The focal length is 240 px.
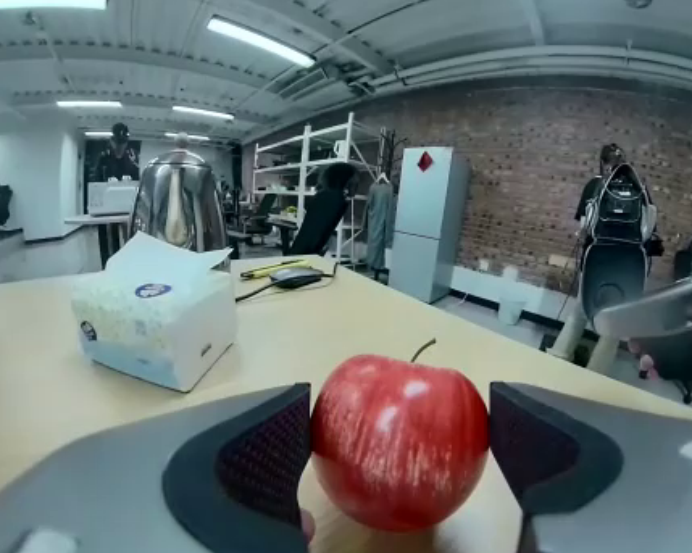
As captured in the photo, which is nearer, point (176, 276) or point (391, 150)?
point (176, 276)

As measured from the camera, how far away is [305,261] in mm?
582

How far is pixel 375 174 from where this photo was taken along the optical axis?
3.123m

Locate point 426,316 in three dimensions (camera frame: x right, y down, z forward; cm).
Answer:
(11.8, 6.1, 34.3)

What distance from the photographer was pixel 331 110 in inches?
141.64

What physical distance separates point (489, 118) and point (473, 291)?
189.4 cm

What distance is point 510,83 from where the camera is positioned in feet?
5.615

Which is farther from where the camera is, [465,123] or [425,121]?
[425,121]

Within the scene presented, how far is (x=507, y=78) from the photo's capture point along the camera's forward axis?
171.9 centimetres

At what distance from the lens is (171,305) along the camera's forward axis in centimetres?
16.5

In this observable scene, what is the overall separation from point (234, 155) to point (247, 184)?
3.552 ft

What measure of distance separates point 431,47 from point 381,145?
137.3 cm

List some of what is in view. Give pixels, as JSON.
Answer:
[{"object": "tissue box", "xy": [155, 329]}]

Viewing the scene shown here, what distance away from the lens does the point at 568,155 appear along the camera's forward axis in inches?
58.70

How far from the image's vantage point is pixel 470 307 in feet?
7.522

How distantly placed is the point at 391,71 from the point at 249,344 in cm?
361.9

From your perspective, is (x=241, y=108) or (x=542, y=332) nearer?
(x=542, y=332)

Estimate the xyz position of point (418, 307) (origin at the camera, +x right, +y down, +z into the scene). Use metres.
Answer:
(0.116, 0.050, 0.378)
